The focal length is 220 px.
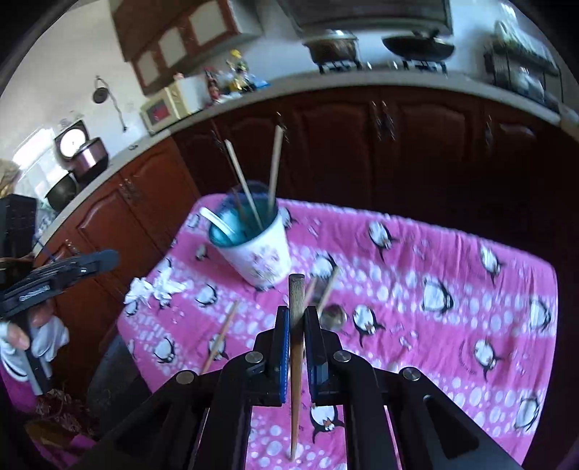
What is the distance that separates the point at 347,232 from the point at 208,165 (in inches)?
44.88

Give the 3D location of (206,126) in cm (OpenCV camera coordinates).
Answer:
(-45.5, -69.3, 98.3)

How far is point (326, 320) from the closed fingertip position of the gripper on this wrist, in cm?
19.8

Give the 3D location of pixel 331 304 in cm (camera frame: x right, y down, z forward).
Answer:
(6.0, 7.4, 32.8)

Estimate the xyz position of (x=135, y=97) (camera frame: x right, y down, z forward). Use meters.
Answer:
(-1.292, -1.314, 1.135)

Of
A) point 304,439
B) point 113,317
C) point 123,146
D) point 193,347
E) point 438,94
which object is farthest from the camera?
point 123,146

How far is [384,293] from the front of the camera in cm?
31.4

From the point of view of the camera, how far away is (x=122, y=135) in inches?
46.31

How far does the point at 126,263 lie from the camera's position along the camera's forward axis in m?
1.024

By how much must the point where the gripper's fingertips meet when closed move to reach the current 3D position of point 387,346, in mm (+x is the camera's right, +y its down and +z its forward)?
(125, 82, 129)

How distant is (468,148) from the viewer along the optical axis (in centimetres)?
55.8

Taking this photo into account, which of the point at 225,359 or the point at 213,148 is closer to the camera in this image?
the point at 225,359

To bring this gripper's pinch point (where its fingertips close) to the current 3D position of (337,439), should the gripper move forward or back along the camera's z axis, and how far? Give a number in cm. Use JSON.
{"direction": "forward", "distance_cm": 6.2}

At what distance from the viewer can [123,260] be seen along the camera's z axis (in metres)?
1.007

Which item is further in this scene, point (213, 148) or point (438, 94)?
point (213, 148)

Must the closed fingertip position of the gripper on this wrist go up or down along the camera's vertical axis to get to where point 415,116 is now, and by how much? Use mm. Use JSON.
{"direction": "up", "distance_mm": 533}

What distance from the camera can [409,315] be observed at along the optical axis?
10.95 inches

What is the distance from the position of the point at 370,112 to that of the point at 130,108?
1.798 m

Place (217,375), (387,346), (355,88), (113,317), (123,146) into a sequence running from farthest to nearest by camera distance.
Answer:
1. (123,146)
2. (113,317)
3. (355,88)
4. (387,346)
5. (217,375)

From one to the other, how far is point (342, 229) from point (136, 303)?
19.14 inches

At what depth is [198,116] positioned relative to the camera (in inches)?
37.10

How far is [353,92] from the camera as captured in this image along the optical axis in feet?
2.053

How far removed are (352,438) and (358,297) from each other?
29.4 centimetres

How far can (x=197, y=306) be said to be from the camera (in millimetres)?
391

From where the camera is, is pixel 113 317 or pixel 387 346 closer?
pixel 387 346

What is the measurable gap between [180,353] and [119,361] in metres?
1.111

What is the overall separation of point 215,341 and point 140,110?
1971 millimetres
